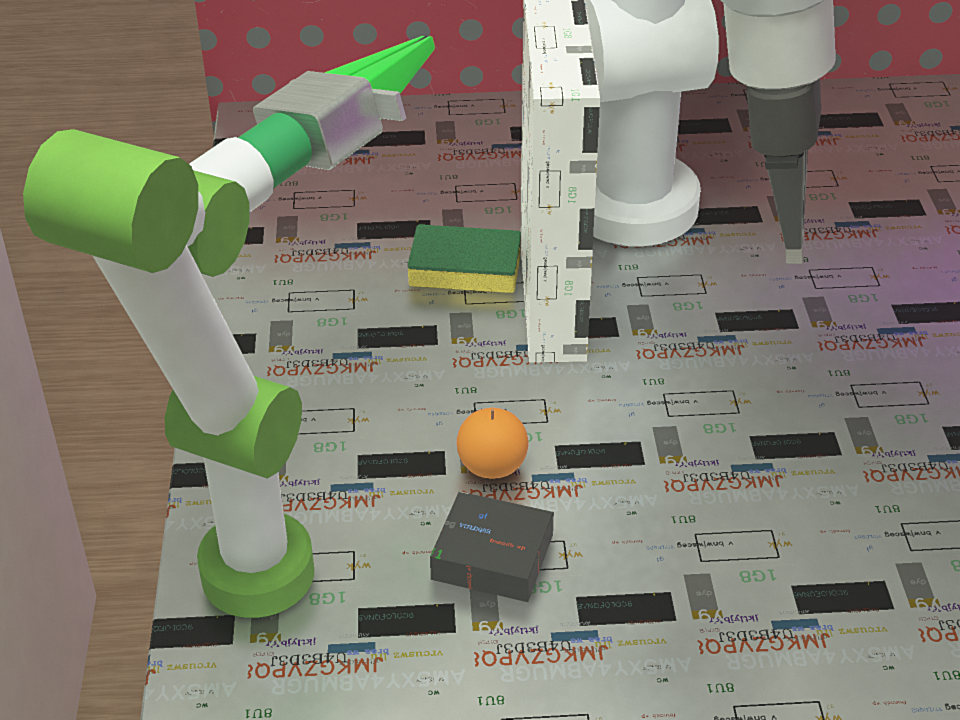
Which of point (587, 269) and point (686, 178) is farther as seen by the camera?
point (686, 178)

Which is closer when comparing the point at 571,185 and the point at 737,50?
the point at 737,50

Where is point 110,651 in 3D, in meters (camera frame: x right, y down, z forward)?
(-0.543, 0.428, 2.264)

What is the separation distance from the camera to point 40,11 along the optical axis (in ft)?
12.250

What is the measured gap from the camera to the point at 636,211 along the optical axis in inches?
60.78

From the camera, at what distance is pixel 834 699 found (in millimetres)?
1137

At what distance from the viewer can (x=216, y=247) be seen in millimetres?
1070

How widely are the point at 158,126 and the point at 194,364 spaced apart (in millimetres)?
2444

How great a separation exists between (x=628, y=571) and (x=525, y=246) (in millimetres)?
359

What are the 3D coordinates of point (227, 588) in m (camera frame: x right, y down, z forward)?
(-0.193, 0.175, 1.179)

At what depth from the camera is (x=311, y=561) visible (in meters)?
1.211

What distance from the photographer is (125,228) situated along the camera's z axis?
859mm

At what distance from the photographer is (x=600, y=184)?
156.6 cm

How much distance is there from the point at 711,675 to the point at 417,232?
575 mm

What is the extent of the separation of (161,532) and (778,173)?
1567 mm

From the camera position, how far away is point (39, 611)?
1.997 metres

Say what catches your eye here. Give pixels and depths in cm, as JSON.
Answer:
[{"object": "sponge", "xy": [464, 258], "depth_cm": 149.9}]

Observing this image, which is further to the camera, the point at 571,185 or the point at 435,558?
the point at 571,185
